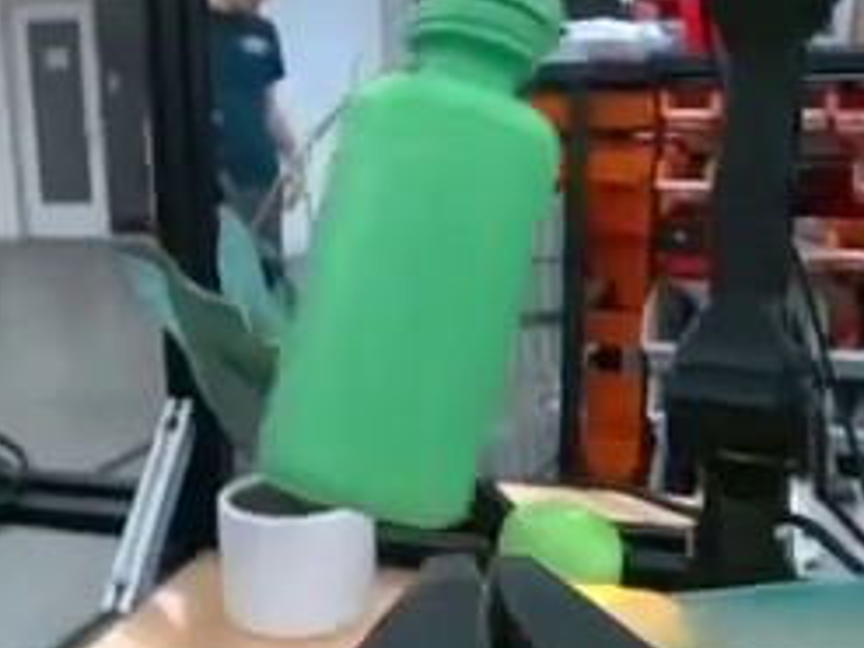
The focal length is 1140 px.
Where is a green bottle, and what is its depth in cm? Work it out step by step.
Pixel: (445, 159)
Endpoints: (326, 197), (528, 251)
Apparent size = sqrt((528 - 326)**2 + (251 - 197)**2) = 209 px
Actual size ~ 7.0 cm
Depth = focal length * actual size / apparent size = 1140 * 7.0 / 209 = 38.2 cm
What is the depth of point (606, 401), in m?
2.87
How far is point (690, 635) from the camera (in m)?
0.56
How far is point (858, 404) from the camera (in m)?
2.20
